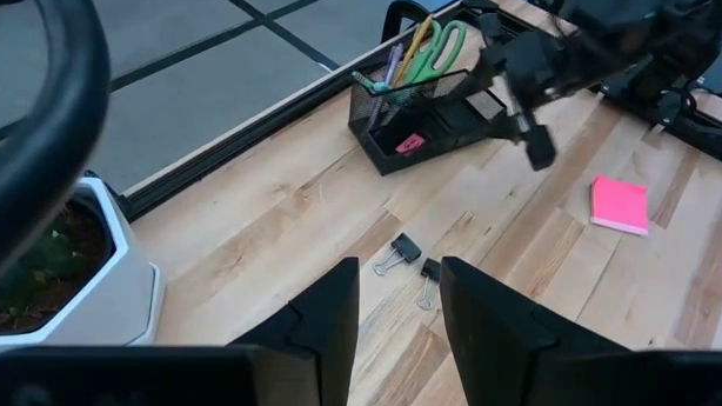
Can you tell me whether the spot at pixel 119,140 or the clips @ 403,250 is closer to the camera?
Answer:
clips @ 403,250
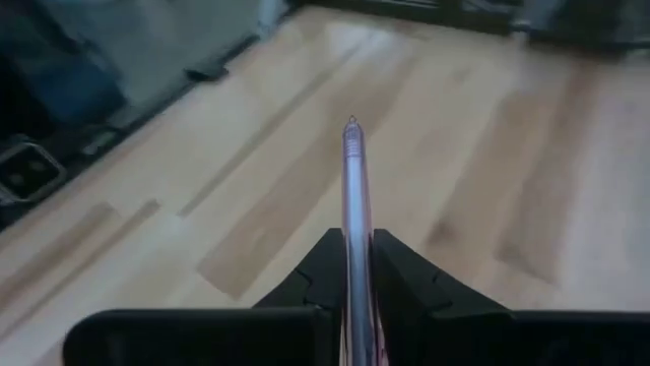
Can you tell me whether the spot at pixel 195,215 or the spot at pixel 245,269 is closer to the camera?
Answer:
spot at pixel 245,269
